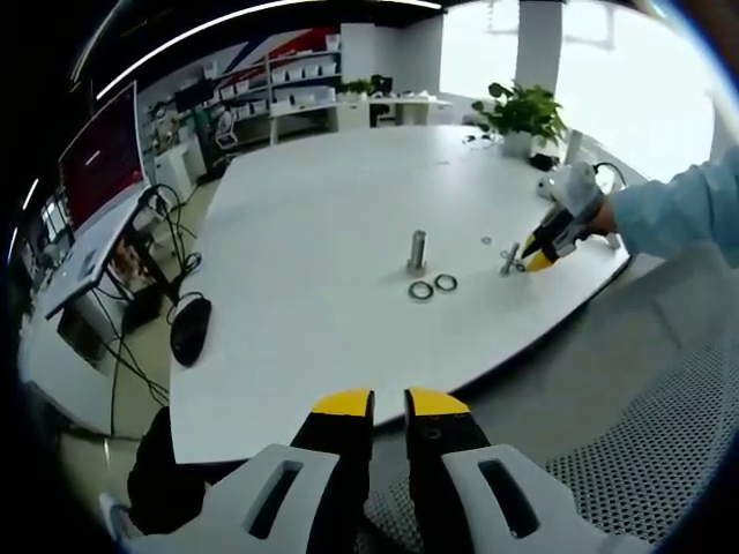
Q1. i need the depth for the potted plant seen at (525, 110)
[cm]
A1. 67.3

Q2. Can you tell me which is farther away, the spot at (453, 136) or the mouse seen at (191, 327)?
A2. spot at (453, 136)

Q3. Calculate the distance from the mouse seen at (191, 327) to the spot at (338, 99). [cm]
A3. 356.4

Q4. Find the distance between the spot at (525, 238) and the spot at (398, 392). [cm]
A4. 39.3

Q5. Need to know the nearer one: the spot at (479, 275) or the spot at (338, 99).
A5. spot at (479, 275)

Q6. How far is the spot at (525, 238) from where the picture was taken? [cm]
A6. 43.5

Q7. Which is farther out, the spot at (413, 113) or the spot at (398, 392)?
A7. spot at (413, 113)

